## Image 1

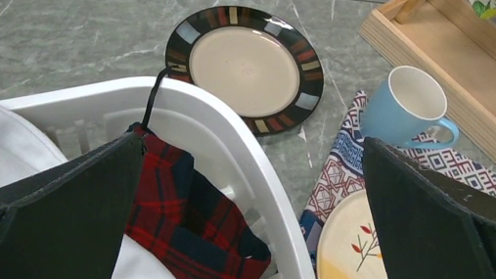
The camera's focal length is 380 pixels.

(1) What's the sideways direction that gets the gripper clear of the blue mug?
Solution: left
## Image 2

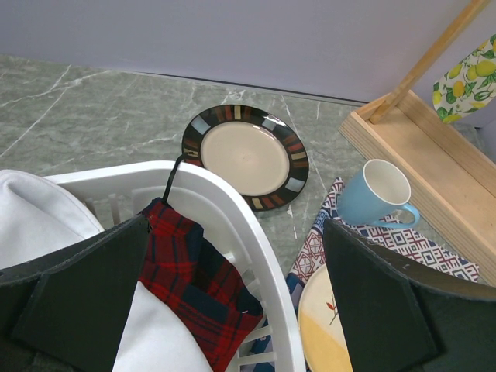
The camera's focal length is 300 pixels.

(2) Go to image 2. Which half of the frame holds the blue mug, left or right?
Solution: right
